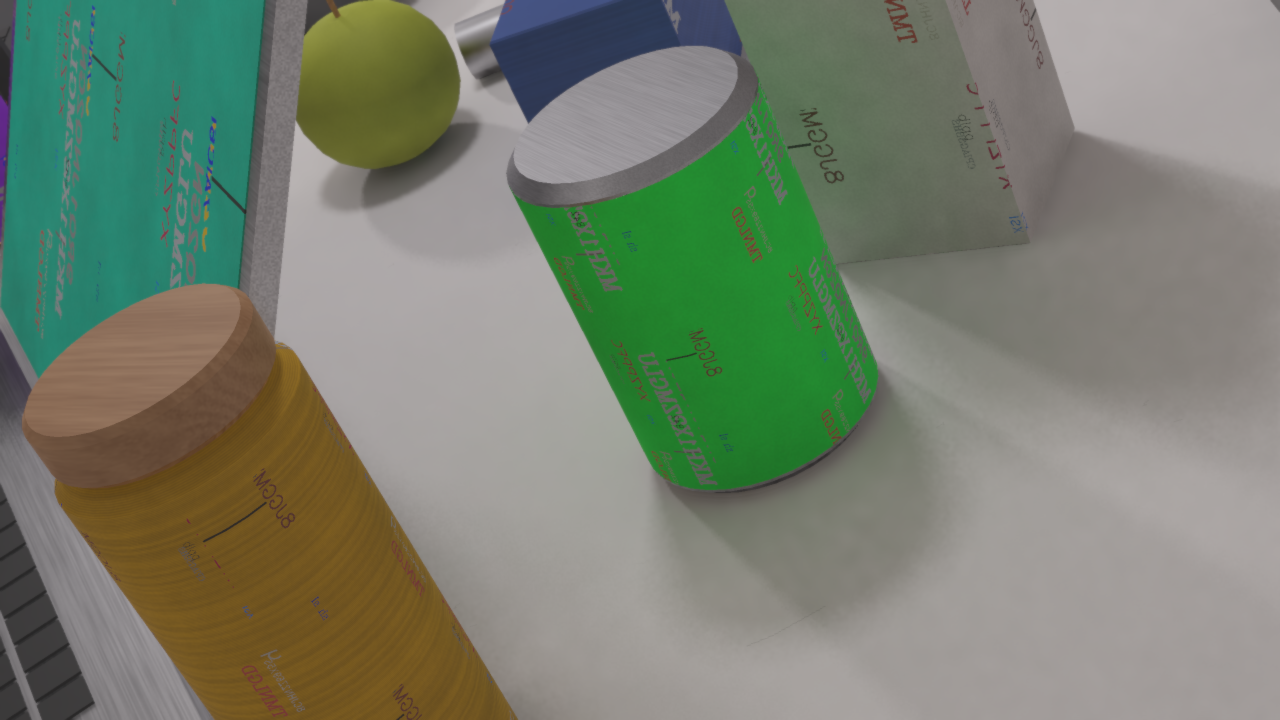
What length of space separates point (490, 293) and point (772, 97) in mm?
159

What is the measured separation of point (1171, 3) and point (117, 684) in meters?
0.42

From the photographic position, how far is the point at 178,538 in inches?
17.15

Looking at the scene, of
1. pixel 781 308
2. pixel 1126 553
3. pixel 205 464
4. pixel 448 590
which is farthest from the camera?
pixel 448 590

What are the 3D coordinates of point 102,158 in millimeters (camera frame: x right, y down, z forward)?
(-181, -68, 673)

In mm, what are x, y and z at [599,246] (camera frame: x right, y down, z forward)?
(-11, -30, 526)

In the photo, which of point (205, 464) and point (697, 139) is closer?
point (205, 464)

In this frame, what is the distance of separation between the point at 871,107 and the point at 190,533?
0.871ft

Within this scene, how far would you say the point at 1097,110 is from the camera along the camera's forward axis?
66.5cm

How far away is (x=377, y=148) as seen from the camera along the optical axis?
82.6 cm

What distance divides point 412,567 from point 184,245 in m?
0.15

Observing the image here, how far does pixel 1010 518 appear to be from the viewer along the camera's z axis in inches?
20.46

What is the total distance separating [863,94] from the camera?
0.60 meters

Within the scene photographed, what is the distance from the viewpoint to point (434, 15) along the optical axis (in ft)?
3.23

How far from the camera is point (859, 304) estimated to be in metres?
0.63

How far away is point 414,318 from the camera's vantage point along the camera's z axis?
2.422ft

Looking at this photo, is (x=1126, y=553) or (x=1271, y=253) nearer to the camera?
(x=1126, y=553)
